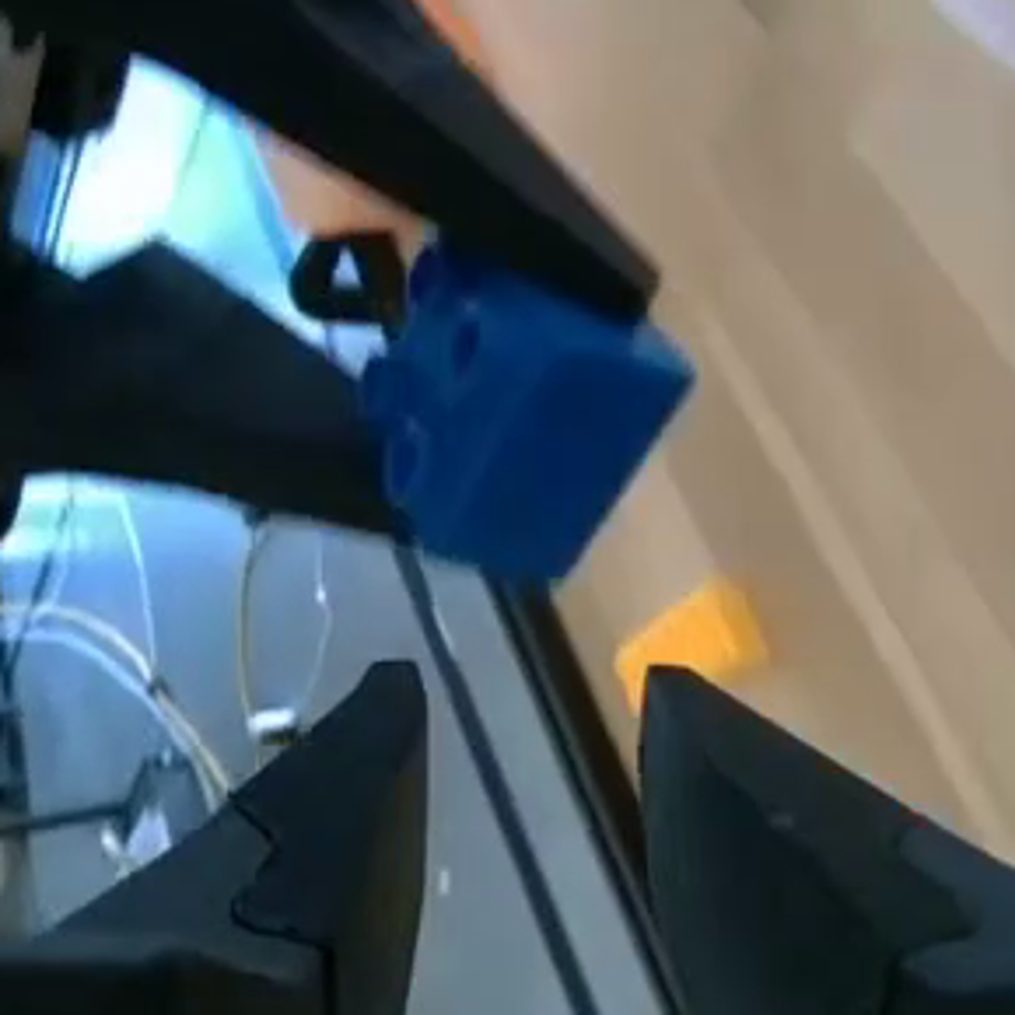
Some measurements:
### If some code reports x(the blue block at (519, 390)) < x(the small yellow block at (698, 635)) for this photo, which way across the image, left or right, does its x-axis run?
Right

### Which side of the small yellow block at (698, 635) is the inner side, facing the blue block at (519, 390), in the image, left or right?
Left

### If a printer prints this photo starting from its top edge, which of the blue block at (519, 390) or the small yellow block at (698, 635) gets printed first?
The blue block

